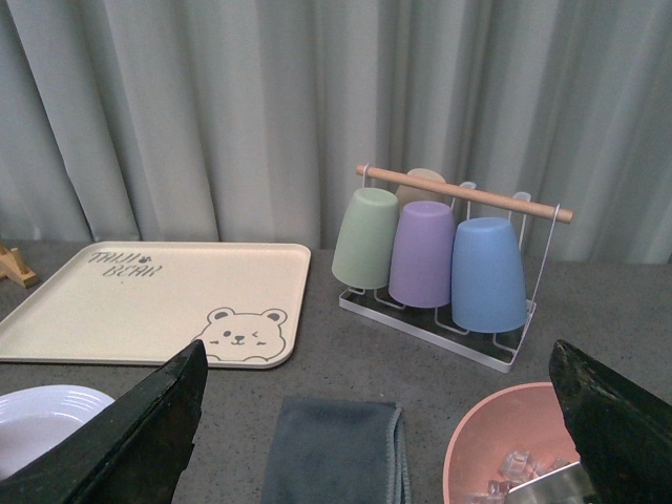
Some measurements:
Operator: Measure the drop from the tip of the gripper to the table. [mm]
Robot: about 281 millimeters
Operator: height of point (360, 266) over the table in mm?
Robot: about 84 millimeters
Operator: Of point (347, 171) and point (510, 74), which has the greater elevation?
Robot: point (510, 74)
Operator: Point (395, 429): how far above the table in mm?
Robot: about 17 millimeters
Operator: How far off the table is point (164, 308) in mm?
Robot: about 0 millimeters
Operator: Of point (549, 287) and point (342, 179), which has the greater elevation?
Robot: point (342, 179)
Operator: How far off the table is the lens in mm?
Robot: about 352 millimeters
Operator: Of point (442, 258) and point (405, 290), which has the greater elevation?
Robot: point (442, 258)
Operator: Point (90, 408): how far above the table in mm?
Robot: about 35 millimeters
